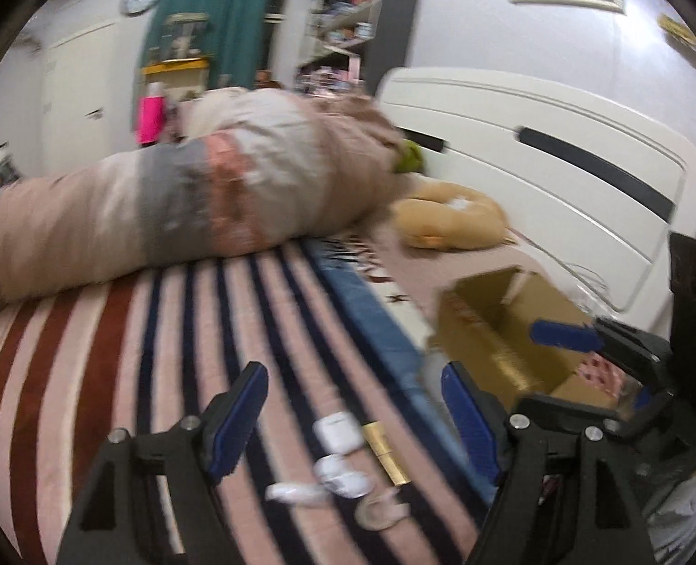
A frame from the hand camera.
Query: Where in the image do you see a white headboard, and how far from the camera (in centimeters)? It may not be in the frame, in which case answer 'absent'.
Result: (563, 161), 56 cm
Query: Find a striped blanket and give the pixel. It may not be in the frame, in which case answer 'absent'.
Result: (125, 346)
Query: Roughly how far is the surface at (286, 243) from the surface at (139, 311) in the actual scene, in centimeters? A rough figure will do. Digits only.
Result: 38
